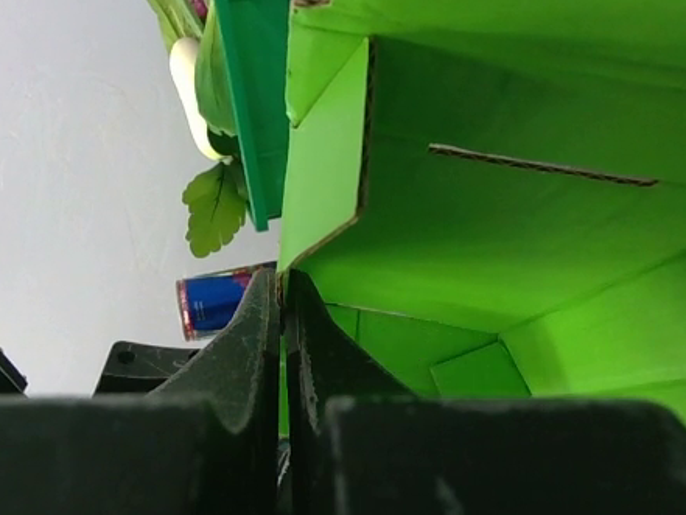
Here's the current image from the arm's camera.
(1) Could you figure out which of the spot at pixel (223,217) and the spot at pixel (156,349) is farther away?
Solution: the spot at pixel (223,217)
(2) depth of the spot at pixel (327,145)
Report lengths in centimetres.
Solution: around 10.0cm
(3) How far is the spot at pixel (221,171) from where the picture was taken? Report lengths in centimetres.
Solution: around 56.4cm
(4) Along the camera's viewing axis, how much farther is the spot at pixel (610,192) than the spot at pixel (199,433)? Report lengths in centimetres.
Solution: around 8.7cm
(5) Distance from camera to the spot at pixel (431,209): does it exceed 30cm? (yes/no)
Solution: no
(6) Please estimate how far the spot at pixel (610,192) lies from the spot at pixel (223,217). Report lengths in centimetres.
Solution: around 47.6cm
